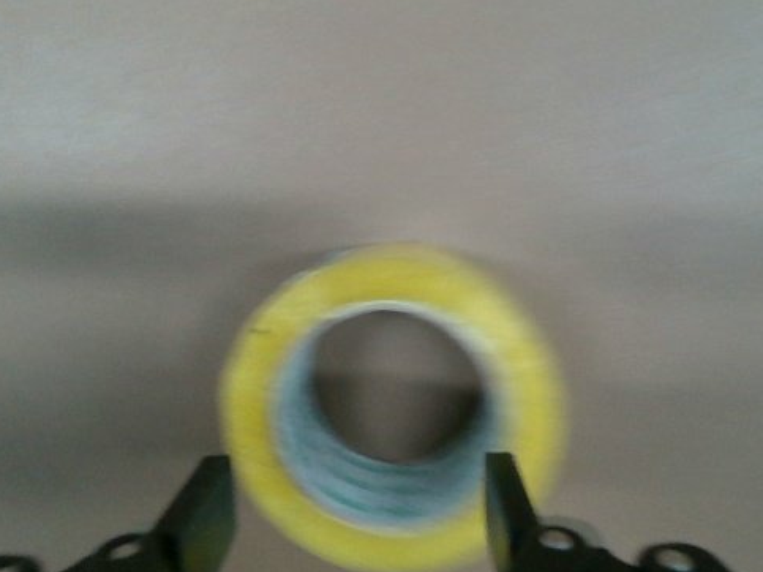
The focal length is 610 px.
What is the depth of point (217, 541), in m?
0.140
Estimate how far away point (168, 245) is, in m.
0.230
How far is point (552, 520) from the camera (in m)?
0.237
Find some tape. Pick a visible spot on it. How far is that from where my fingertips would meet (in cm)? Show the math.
Where the fingertips would meet: pixel (359, 476), depth ≈ 16.4 cm
Tape: pixel (384, 519), depth ≈ 20.8 cm
Ahead = object depth - fingertip depth = 20.8 - 16.4 = 4.4 cm
Right of the fingertips ≈ 0.6 cm
Down from the fingertips ≈ 3.1 cm
Straight-line distance = sqrt(ahead^2 + right^2 + down^2) = sqrt(4.4^2 + 0.6^2 + 3.1^2) = 5.4 cm
